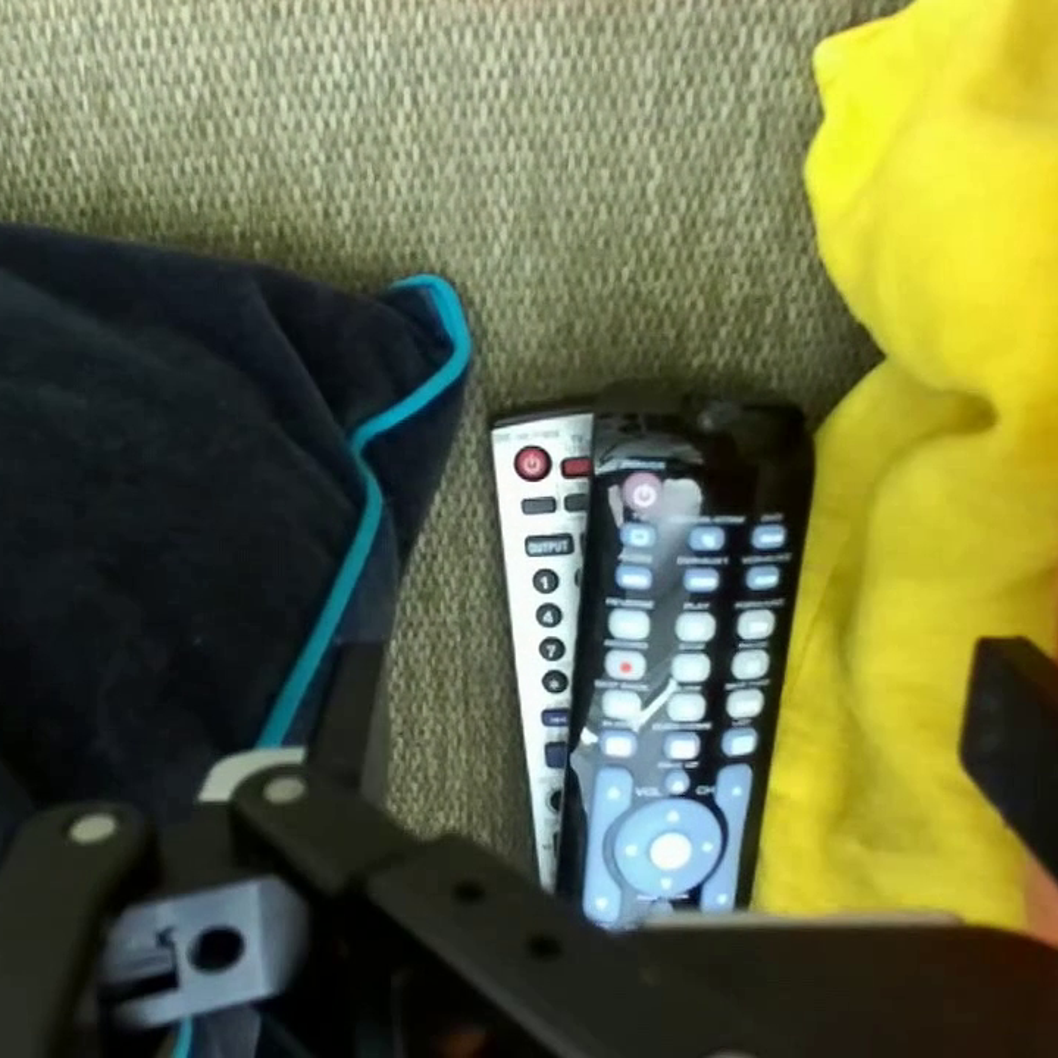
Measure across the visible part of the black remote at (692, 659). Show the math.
Real span ≈ 4.7 cm
Endpoints: (576, 651), (784, 667)
Span in pixels = √((784 - 576)² + (667 - 651)²) = 209 px
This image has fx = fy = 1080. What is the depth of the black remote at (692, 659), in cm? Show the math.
Depth = focal length × real span / span in pixels = 1080 × 4.7 / 209 = 24.3 cm
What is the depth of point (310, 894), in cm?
10.1
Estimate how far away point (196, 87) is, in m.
0.23
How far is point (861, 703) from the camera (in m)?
0.23
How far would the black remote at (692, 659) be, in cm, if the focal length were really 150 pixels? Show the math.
Depth = focal length × real span / span in pixels = 150 × 4.7 / 209 = 3.4 cm
